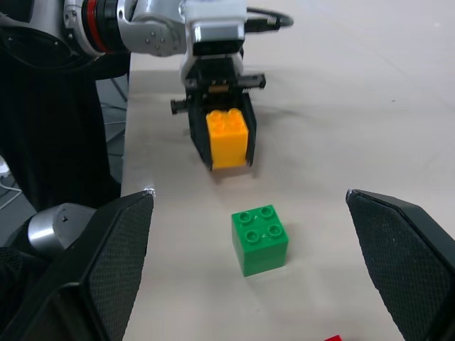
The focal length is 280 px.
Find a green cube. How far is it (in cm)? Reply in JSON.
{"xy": [259, 237], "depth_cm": 18.1}
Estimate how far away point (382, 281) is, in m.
0.080
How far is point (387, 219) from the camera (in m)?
0.078
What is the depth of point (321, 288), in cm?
18.3
